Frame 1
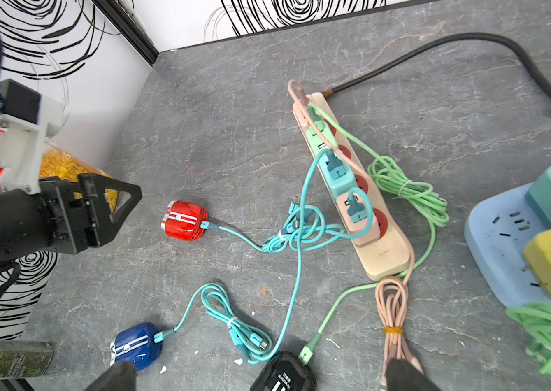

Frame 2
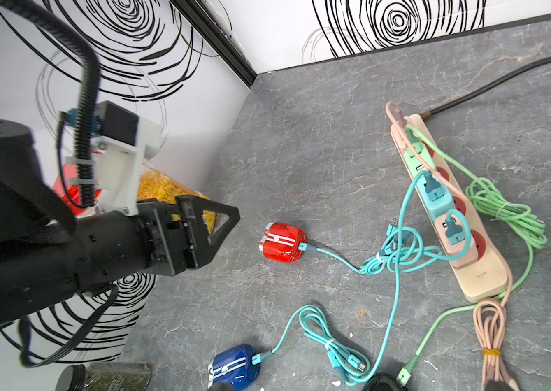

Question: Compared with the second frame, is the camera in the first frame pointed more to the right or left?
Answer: Right.

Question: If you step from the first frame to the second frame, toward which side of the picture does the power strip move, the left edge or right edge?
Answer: Right edge.

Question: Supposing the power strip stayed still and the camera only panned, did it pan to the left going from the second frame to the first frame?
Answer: No.

